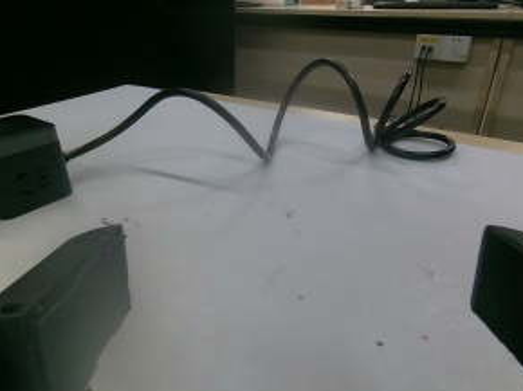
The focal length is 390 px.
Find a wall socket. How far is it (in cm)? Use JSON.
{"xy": [444, 44], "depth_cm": 130.8}
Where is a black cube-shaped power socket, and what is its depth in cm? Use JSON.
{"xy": [9, 166], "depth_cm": 26.9}
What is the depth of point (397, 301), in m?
0.203
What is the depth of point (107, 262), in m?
0.075
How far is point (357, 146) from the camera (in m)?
0.391
